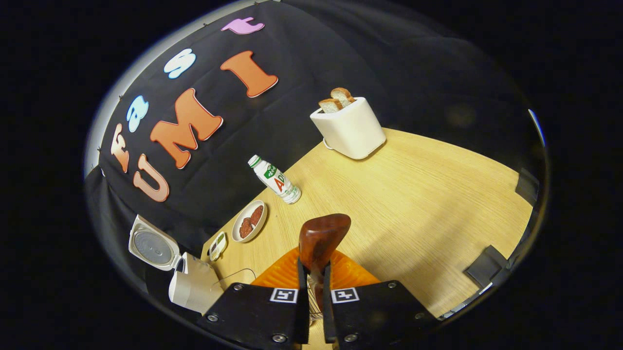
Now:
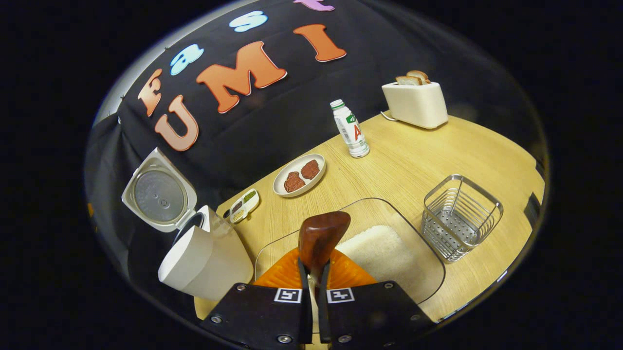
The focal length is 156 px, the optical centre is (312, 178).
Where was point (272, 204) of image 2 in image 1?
[234, 247]
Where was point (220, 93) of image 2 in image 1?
[173, 150]
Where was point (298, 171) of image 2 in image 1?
[249, 217]
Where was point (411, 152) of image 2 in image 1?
[335, 196]
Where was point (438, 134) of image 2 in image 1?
[371, 164]
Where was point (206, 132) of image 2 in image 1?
[174, 186]
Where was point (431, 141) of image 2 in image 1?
[361, 177]
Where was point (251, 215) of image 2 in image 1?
[222, 254]
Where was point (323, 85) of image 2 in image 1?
[261, 122]
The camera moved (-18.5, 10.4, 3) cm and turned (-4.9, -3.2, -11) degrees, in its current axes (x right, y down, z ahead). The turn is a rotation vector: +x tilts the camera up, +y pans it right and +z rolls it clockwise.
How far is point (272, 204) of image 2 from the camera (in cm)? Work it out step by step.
Same point in image 1: (234, 247)
Lens distortion: too large to triangulate
Estimated depth: about 48.8 cm
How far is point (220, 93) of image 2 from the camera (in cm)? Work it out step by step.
Same point in image 1: (173, 150)
Lens distortion: too large to triangulate
Estimated depth: about 52.2 cm
